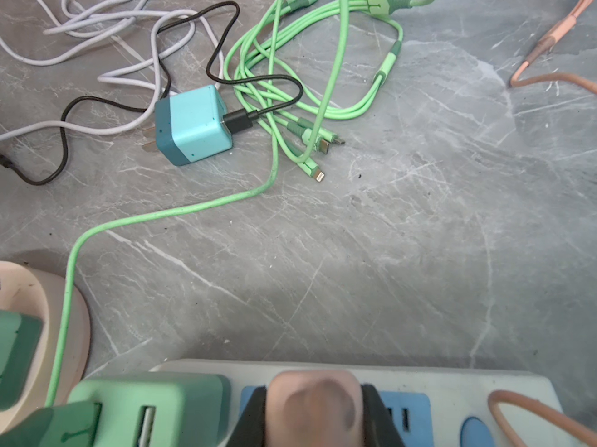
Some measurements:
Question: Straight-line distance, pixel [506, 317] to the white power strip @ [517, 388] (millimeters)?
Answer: 47 mm

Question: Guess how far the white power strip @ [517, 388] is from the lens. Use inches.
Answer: 4.7 in

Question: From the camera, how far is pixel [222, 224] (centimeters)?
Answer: 20.6 cm

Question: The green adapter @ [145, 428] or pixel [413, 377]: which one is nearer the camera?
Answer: The green adapter @ [145, 428]

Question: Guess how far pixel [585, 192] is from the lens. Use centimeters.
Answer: 17.4 cm

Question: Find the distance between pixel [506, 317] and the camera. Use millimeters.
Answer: 157 mm

